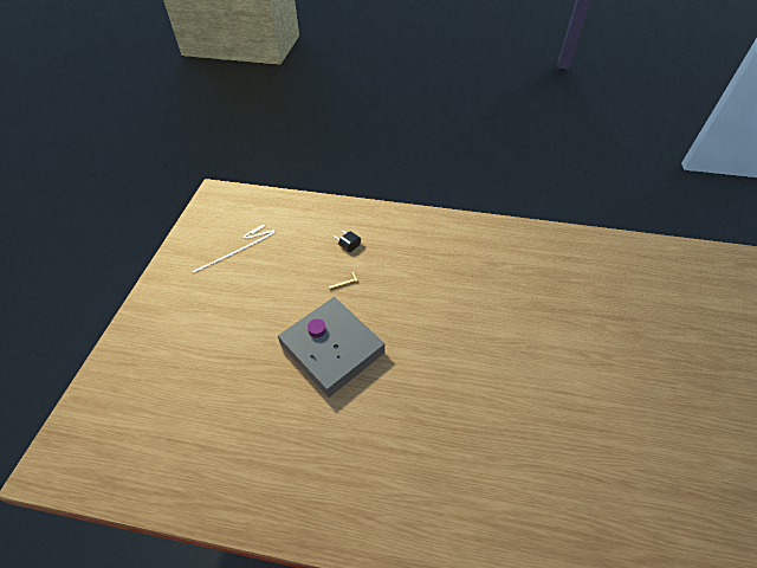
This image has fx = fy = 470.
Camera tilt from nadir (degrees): 39
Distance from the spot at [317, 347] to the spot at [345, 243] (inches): 8.3
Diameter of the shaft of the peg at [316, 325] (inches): 1.0
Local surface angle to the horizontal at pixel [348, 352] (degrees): 0
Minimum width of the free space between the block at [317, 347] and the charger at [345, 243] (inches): 4.4
